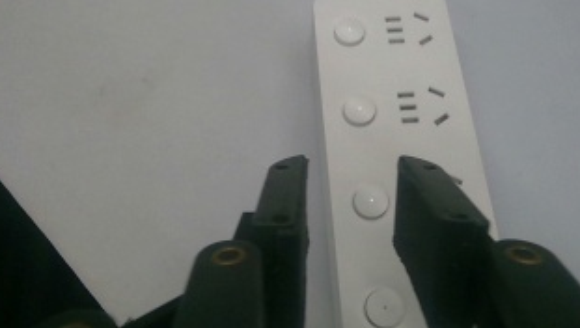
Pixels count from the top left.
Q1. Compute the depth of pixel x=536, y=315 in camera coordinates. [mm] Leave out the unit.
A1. 54

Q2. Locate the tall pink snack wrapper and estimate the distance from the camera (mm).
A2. Not found

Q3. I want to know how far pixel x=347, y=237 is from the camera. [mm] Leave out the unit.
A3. 162

